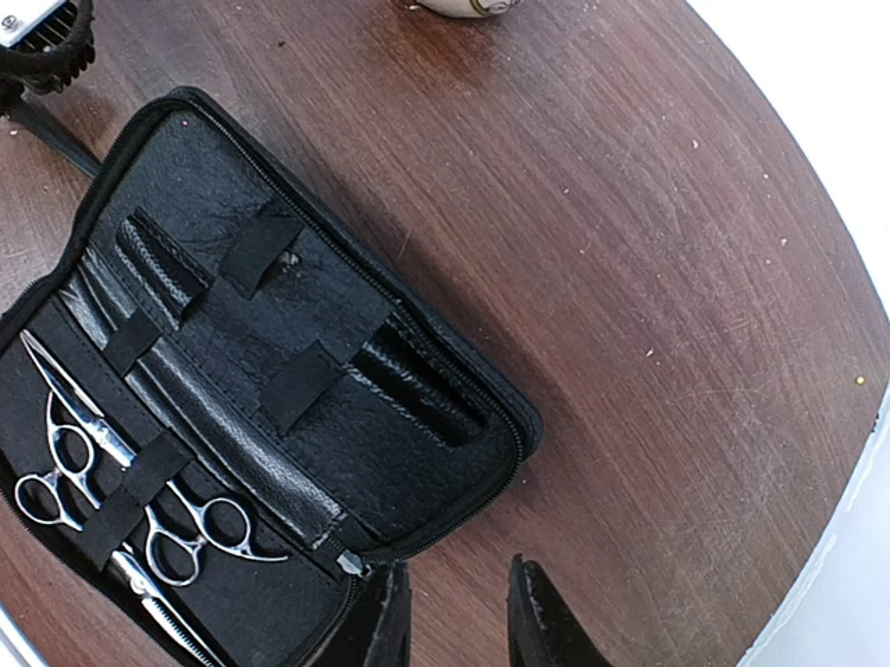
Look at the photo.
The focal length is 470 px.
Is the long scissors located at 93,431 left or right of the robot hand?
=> left
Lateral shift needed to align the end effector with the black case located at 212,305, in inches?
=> 4.0 inches to the left
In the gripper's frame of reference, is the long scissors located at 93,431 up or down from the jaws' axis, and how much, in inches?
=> 0.9 inches down
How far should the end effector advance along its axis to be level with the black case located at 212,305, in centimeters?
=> 10.7 centimeters
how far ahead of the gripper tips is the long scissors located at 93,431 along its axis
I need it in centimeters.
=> 7.3 centimeters
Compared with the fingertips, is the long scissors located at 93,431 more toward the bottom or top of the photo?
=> top
